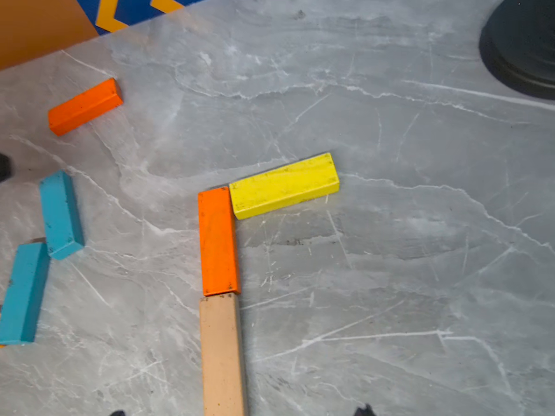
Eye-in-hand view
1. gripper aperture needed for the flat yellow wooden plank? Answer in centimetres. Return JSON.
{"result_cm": 3.3}
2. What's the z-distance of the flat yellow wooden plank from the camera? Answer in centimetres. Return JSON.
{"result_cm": 26.6}
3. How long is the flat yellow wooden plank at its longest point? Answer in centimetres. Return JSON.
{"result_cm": 9.0}
